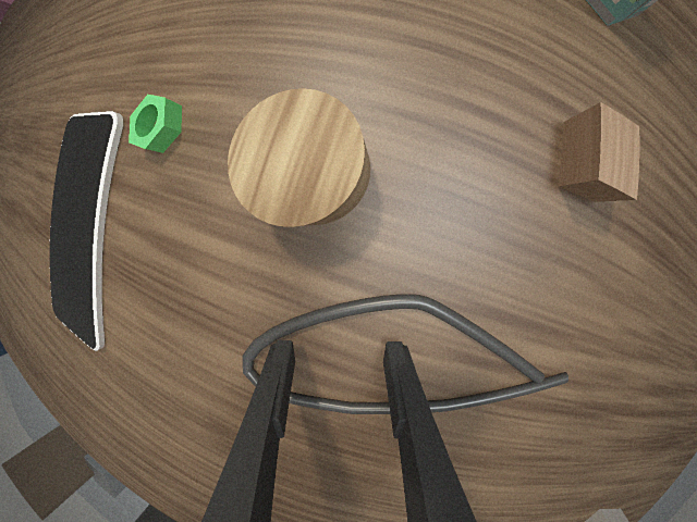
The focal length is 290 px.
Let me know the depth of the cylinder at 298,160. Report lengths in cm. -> 8.0 cm.
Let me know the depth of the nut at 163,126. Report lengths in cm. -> 10.2 cm.
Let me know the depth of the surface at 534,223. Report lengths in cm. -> 10.0 cm.
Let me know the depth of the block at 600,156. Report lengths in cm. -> 6.7 cm.
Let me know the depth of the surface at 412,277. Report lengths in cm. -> 11.0 cm.
